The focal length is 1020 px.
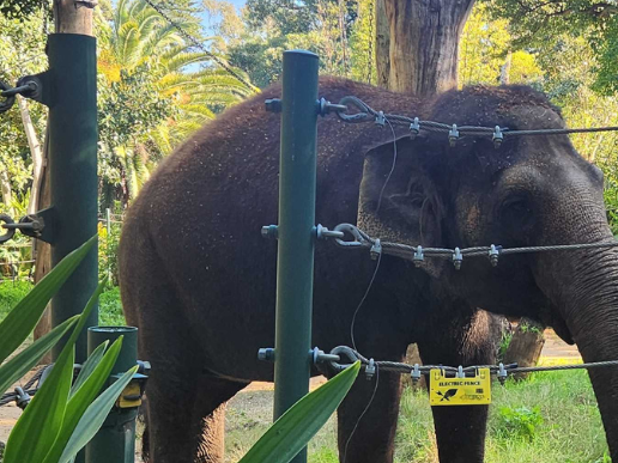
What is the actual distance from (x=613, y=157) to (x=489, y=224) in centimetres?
1671

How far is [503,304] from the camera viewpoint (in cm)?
413

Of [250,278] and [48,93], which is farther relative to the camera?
[250,278]

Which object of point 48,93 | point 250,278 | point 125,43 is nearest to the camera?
point 48,93

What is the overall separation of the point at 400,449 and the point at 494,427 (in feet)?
2.42

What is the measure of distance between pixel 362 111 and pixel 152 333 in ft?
10.1

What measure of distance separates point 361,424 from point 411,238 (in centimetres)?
83

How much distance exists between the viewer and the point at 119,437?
181 centimetres

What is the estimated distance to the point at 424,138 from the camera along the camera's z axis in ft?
13.7

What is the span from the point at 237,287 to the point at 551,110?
1617 millimetres

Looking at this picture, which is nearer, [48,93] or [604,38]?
[48,93]

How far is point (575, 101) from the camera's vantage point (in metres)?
26.5

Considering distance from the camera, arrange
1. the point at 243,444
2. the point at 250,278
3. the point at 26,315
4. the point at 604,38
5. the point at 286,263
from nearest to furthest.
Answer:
1. the point at 26,315
2. the point at 286,263
3. the point at 250,278
4. the point at 243,444
5. the point at 604,38

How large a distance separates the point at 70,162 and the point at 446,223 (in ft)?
8.28

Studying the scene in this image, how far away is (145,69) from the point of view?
99.0ft

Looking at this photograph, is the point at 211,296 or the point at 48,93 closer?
the point at 48,93

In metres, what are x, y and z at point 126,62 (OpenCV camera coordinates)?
(-5.62, -5.27, 33.21)

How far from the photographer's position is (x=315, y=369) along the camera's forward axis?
2401 mm

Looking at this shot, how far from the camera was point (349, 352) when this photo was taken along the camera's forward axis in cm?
234

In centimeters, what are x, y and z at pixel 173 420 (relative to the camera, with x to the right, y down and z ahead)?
(-68, 97, 534)

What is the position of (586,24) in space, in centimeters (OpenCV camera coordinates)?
(444, -333, 1606)

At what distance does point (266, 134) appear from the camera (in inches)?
189

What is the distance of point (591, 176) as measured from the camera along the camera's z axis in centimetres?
407
